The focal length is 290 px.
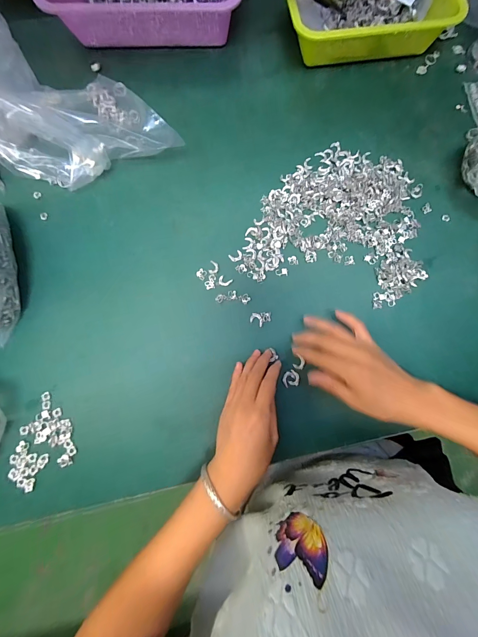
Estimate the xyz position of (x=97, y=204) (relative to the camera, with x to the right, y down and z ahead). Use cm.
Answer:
(-21.1, -17.6, 43.2)

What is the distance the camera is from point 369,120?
424mm

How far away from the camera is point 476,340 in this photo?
0.37 metres

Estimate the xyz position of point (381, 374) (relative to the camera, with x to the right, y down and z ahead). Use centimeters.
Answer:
(15.1, 5.5, 29.6)

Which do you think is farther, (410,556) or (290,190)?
(290,190)

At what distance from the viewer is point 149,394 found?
391mm

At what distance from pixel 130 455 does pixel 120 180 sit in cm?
38.6

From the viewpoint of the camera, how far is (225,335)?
398 millimetres

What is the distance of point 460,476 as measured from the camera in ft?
1.68

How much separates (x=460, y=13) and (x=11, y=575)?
5.658 ft

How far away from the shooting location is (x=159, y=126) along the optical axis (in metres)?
0.41

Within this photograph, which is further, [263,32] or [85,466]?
[263,32]

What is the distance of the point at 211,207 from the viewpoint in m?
0.42

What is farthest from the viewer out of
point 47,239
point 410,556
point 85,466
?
point 47,239

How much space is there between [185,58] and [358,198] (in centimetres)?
38.2

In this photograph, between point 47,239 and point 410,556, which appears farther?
point 47,239

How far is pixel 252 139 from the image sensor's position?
43.0 centimetres

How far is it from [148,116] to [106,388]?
0.39m

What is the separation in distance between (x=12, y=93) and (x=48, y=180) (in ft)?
0.45

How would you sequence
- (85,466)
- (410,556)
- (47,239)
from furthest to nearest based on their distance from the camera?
1. (47,239)
2. (85,466)
3. (410,556)

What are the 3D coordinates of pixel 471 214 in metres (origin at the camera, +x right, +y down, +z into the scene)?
(0.357, -0.161, 0.395)

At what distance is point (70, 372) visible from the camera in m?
0.40

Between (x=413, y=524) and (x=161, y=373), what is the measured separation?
0.30 meters
